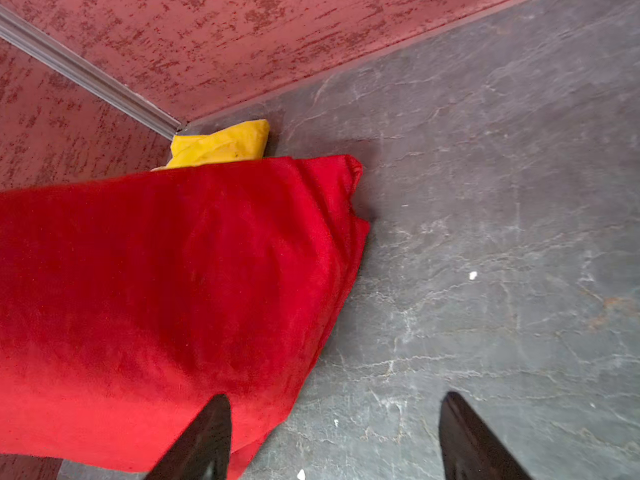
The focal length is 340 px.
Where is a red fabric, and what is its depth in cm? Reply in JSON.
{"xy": [59, 315], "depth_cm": 17.7}
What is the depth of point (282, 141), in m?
0.528
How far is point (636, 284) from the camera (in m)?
0.233
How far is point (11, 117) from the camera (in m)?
0.596
